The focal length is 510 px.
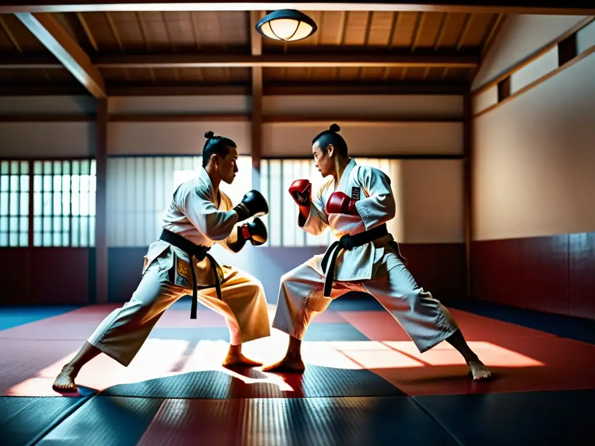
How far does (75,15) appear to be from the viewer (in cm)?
631

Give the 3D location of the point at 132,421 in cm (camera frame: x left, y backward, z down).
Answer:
(63, -193, 75)

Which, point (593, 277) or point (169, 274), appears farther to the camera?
point (593, 277)

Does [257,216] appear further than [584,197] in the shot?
No

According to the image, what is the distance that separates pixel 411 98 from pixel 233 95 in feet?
8.45

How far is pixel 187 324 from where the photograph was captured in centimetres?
490

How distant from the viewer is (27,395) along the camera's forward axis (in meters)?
2.27

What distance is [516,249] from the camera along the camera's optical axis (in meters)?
6.01

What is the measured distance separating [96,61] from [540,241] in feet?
19.2

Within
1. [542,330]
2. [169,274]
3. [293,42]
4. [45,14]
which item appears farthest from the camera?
[293,42]

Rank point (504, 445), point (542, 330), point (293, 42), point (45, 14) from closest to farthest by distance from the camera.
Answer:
1. point (504, 445)
2. point (542, 330)
3. point (45, 14)
4. point (293, 42)

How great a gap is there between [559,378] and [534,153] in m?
3.72

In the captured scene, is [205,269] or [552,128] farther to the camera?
[552,128]

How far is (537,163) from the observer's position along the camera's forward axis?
18.4 feet

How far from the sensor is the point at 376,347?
358cm

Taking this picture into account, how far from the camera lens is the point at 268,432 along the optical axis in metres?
1.81

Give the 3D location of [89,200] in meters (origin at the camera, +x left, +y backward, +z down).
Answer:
(2.92, -7.15, -0.32)

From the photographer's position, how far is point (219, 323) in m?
4.98

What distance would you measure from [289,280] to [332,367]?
57cm

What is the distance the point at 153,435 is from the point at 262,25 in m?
3.48

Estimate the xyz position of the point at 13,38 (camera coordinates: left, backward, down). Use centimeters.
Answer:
(360, -646, -235)

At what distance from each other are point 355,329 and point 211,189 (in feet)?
7.58

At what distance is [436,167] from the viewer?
7.39m
